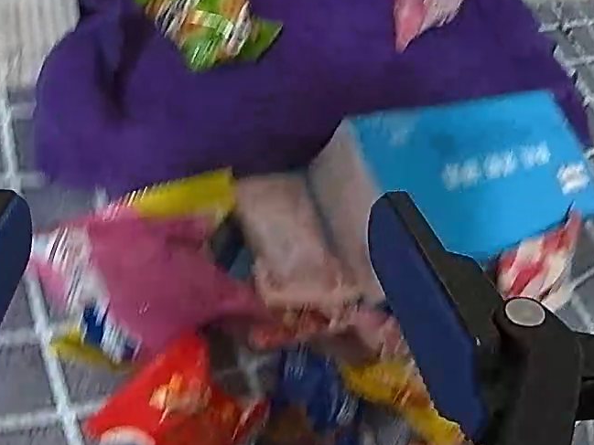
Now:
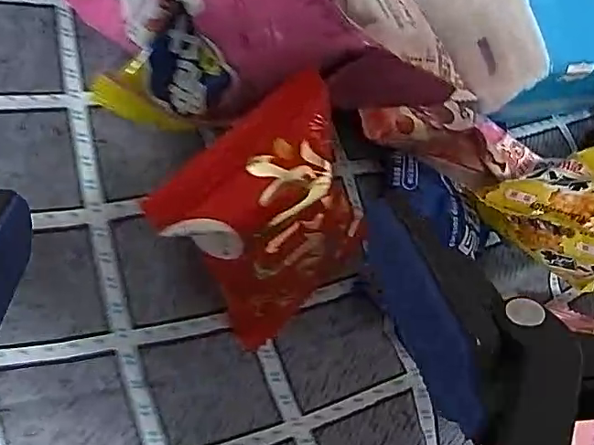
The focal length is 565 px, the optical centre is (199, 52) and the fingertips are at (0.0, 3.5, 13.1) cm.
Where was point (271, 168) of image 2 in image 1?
[168, 395]
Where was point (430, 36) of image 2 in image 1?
[317, 251]
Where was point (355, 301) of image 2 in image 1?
out of view
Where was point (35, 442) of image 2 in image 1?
out of view
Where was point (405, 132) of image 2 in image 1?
[289, 336]
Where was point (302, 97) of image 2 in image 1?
[187, 348]
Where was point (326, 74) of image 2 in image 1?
[204, 329]
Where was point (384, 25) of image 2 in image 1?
[271, 255]
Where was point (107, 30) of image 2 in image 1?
[57, 293]
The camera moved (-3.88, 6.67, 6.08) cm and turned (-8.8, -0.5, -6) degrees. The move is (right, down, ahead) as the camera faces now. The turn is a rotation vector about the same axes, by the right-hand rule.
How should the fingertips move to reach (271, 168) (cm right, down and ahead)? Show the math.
Match in image 1: (168, 395)
Lens distortion: too large to triangulate
Depth: about 13.2 cm
Right of the camera = (x - centre x) * depth / focal length = (271 - 199) * 13.2 / 565 = 1.7 cm
Down from the camera = (y - centre y) * depth / focal length = (168 - 52) * 13.2 / 565 = 2.7 cm
Offset = (right, down, depth) - fingertips = (1.7, 2.7, 13.2) - (0.0, 3.5, 13.1) = (1.7, -0.8, 0.1) cm
Would closing now pinch that exact spot? yes
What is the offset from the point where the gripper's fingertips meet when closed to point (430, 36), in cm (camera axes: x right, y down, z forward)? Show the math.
Match in image 1: (317, 251)
Lens distortion: too large to triangulate
Depth: about 20.6 cm
Right of the camera: about 9.0 cm
Down from the camera: about -0.6 cm
Offset = (right, down, depth) - fingertips = (9.0, -0.6, 20.6) - (0.0, 3.5, 13.1) = (9.0, -4.1, 7.5) cm
Would closing now pinch that exact spot? no
